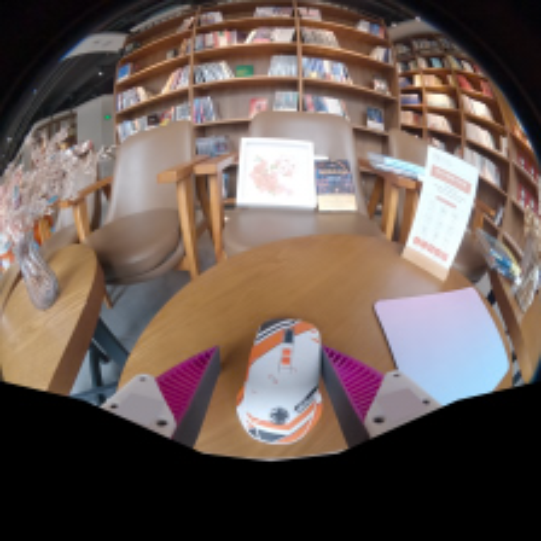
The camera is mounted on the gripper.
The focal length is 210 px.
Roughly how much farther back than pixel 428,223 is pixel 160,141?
43.5 cm
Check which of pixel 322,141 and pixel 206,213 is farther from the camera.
pixel 206,213
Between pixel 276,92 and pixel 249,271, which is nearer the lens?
pixel 249,271
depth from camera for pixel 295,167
72.7 cm
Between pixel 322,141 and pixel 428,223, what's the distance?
63.9 cm
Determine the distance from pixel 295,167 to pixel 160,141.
61.9 cm
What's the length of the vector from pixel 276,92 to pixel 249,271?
160.9 cm
